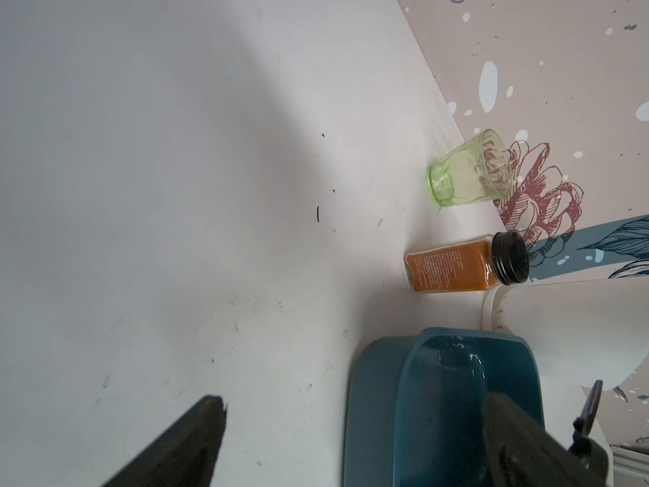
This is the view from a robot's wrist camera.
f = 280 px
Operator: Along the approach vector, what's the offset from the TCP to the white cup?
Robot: 6.7 in
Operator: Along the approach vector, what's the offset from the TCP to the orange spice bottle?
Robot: 5.9 in
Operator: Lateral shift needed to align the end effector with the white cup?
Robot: 9.7 in to the right
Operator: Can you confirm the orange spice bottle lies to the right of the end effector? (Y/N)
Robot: Y
